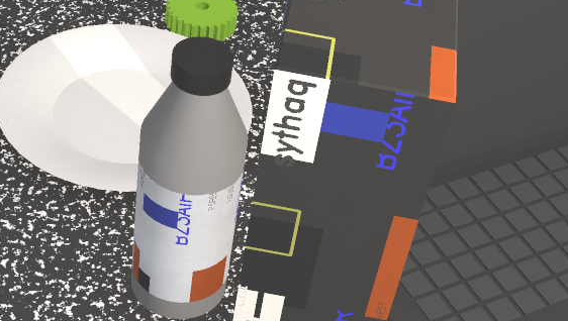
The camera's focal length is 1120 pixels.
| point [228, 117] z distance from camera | 56.4 cm. |
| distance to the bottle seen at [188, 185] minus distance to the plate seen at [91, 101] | -19.3 cm. |
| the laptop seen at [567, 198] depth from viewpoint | 74.4 cm. |
